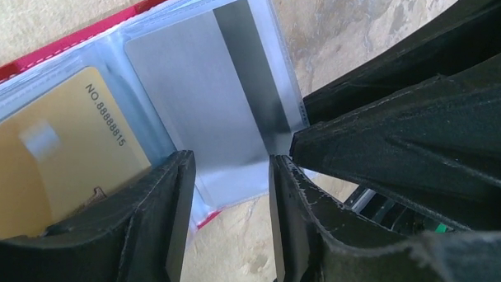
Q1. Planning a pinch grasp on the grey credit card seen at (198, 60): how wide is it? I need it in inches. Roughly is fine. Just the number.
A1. 2

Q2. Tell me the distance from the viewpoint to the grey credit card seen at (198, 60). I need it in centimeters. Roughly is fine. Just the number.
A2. 14

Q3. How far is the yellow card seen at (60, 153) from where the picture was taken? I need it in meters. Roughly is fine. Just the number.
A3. 0.11

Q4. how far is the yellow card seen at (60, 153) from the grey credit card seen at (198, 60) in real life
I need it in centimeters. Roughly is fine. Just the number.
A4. 6

